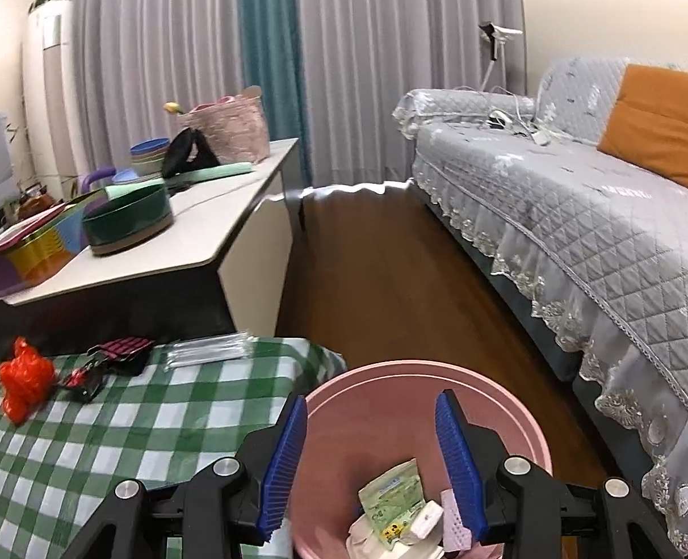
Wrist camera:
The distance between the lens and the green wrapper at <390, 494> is 16.0 inches.
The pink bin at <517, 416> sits 11.4 inches from the camera.
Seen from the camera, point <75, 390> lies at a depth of 11.5 inches.
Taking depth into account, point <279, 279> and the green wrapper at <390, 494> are 18.7 inches apart.
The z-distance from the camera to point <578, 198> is 18.5 inches.
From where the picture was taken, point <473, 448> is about 3.1 inches away.
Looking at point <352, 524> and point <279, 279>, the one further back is point <279, 279>.
